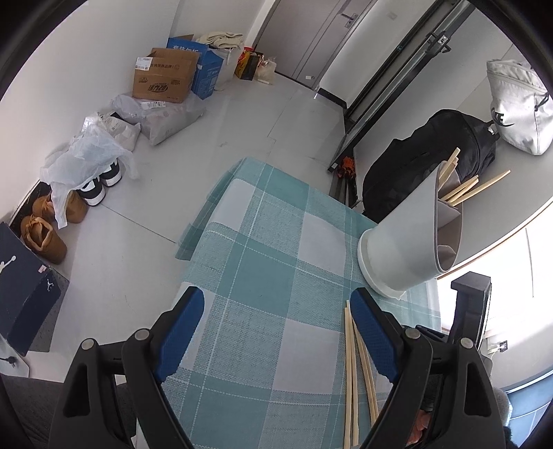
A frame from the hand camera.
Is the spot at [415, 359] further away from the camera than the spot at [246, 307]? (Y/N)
N
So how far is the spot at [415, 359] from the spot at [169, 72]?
1.032 meters
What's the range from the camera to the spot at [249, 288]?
0.201 meters
